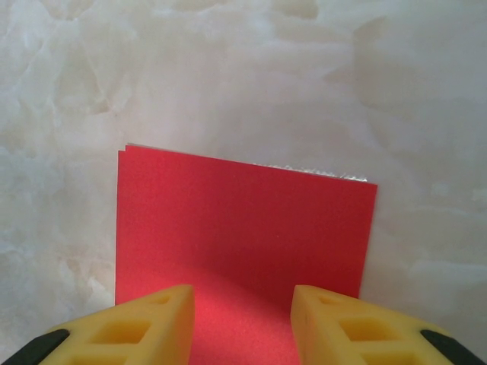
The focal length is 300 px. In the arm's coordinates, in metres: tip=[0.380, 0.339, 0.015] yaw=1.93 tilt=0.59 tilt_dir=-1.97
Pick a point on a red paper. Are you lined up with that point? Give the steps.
Red paper: pixel (244, 232)
Spot straight below the gripper: (254, 291)
Error right in the picture: about -0.003 m
Error up in the picture: about 0.019 m
Picture right, in the arm's axes = (cos(yaw), sin(yaw)) = (cos(1.93), sin(1.93)) = (-0.352, 0.936)
Picture up, in the arm's axes = (-sin(yaw), cos(yaw)) = (-0.936, -0.352)
Move = error right * picture right + error up * picture up = -0.003 * (-0.352, 0.936) + 0.019 * (-0.936, -0.352) = (-0.017, -0.009) m
New position = tip + move = (0.380, 0.339) + (-0.017, -0.009) = (0.363, 0.330) m
Distance to move = sqrt((-0.017)^2 + (-0.009)^2) = 0.019 m
Lined up (within 0.02 m)? 0.019 < 0.02, so yes
